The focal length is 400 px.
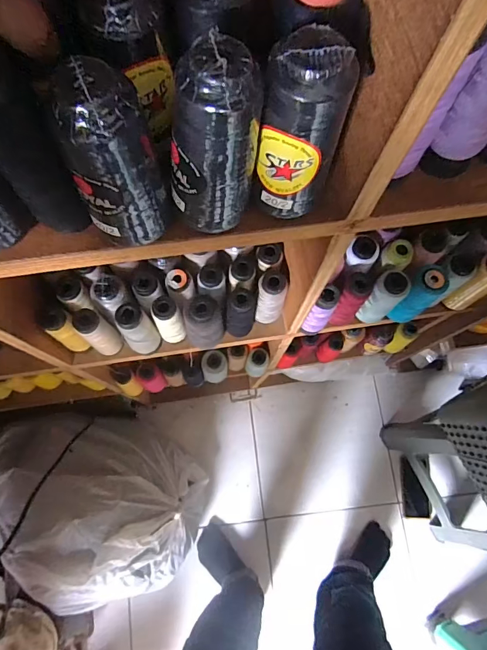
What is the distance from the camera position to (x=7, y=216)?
259 mm

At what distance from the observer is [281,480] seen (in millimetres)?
1175

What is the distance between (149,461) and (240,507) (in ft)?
1.045

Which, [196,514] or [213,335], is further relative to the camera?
[196,514]

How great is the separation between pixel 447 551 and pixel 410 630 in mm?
256

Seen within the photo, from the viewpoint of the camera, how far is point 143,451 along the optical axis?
1.022 meters

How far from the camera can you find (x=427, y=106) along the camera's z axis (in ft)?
0.662

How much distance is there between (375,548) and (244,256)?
1039 mm

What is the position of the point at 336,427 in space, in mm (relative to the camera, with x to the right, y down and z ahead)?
(284, 315, 1203)

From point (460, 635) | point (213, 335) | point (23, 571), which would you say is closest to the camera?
point (213, 335)

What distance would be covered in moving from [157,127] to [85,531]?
36.16 inches

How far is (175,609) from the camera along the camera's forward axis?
3.474 ft

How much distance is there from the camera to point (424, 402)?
3.868ft

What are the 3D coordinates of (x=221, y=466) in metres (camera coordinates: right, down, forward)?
(-0.066, 0.427, 1.177)

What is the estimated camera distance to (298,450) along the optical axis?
1.198 metres

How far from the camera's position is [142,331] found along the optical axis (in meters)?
0.513

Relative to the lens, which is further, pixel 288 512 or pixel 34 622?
pixel 288 512

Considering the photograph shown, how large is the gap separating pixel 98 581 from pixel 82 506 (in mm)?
164

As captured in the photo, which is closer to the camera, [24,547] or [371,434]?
[24,547]

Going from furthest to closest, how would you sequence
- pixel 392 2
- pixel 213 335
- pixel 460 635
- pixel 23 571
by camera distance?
pixel 460 635 > pixel 23 571 > pixel 213 335 > pixel 392 2

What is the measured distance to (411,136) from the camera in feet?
0.727

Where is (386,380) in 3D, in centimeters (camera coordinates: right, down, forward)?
(42.4, 16.6, 118.2)

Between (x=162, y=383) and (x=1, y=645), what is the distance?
740 mm
